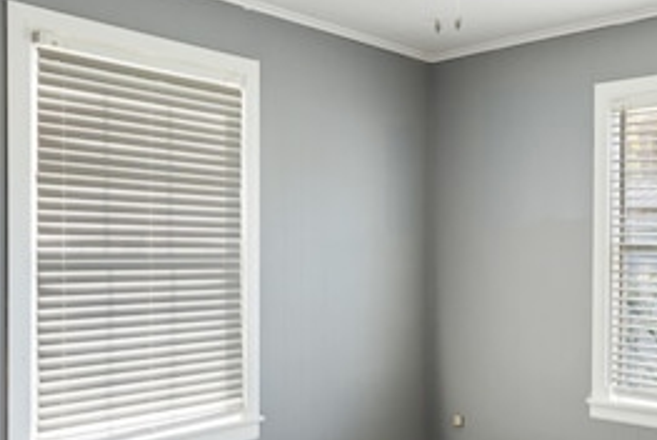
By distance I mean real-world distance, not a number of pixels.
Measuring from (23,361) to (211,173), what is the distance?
1154 millimetres

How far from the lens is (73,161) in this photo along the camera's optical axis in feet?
11.2

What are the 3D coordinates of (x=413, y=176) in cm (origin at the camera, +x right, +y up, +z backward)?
(52, 25, -478)

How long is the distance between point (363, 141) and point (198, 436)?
181 centimetres

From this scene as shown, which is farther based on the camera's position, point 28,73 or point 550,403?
point 550,403

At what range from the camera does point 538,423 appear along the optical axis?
424 centimetres

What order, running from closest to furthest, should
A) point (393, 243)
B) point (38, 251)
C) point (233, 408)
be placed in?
point (38, 251)
point (233, 408)
point (393, 243)

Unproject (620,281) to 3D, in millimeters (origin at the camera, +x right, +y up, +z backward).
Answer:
(1512, -314, -3936)

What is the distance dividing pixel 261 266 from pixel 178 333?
0.53 metres

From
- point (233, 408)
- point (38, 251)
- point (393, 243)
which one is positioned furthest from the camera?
point (393, 243)

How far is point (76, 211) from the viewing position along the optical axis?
135 inches

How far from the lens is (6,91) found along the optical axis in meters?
3.26

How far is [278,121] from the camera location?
4116 mm

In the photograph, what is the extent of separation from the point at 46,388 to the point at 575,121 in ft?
9.19

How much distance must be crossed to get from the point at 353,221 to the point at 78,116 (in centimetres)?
156

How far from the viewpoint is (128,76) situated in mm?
3608

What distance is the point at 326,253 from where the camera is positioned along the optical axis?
4.30 metres

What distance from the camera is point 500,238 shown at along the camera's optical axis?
4.46 m

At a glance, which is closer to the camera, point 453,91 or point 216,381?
point 216,381

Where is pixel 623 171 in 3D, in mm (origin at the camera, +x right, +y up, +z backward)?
(1519, 253, -3951)

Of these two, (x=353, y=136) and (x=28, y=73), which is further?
(x=353, y=136)

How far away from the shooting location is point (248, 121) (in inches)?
157

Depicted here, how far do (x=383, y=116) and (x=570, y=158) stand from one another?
1107 mm
